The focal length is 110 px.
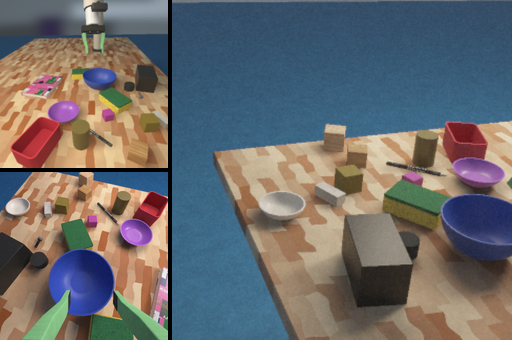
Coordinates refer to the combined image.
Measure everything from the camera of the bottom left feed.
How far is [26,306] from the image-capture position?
0.888 ft

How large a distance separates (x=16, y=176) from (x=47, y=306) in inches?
71.60

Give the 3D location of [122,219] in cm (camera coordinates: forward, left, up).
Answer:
(39.3, -14.3, 13.8)

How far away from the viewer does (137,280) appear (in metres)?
0.308

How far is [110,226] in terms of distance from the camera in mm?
378

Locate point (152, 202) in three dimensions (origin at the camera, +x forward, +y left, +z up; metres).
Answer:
(0.409, -0.269, 0.211)

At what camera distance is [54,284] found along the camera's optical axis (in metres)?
0.257

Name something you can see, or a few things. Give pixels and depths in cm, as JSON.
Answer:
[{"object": "cube", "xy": [92, 221], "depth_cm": 34.5}, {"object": "bowl", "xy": [82, 281], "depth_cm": 29.6}, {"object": "cap", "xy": [39, 260], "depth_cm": 28.9}, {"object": "sponge", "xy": [109, 334], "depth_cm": 22.6}, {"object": "box", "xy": [2, 263], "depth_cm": 23.6}, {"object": "bolt", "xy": [38, 241], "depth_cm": 32.9}]

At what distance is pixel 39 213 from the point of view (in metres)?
0.385

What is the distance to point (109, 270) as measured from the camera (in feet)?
0.859

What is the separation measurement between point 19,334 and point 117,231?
0.392 meters

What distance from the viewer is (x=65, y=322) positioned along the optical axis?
0.858 feet

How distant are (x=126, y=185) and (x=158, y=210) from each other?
50.71 inches

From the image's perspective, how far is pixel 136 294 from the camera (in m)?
0.292

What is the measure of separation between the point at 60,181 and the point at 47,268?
15.53 inches
